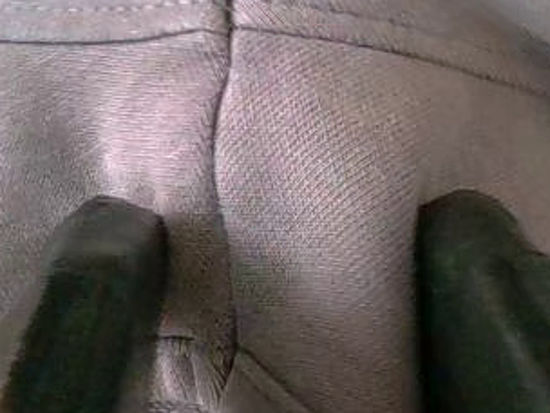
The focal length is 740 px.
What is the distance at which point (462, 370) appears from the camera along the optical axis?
0.08m

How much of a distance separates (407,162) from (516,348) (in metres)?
0.03

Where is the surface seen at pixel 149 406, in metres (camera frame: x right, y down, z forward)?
(-0.015, 0.023, 0.086)

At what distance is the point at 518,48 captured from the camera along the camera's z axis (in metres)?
0.11

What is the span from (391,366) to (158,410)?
3.0 centimetres

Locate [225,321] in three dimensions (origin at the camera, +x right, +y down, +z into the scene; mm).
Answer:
(-6, 14, 92)

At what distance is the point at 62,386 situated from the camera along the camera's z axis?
6.1 centimetres

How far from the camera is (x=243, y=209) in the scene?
0.300 feet

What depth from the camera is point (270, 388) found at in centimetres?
8.8

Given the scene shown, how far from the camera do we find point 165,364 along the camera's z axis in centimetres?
9.3

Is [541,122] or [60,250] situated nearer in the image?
[60,250]

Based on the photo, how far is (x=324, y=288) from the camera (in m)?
0.09

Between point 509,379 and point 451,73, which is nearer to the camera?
point 509,379

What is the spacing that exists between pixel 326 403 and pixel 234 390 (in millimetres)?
11

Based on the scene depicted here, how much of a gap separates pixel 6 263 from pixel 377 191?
0.05 metres

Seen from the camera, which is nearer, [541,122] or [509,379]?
[509,379]

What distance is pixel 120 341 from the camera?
0.224 ft

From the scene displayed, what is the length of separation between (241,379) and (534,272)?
3.6cm

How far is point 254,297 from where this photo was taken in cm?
9.0

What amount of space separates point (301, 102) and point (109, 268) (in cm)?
3.4

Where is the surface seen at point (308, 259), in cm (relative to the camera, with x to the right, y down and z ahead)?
(0.4, 0.6, 8.8)
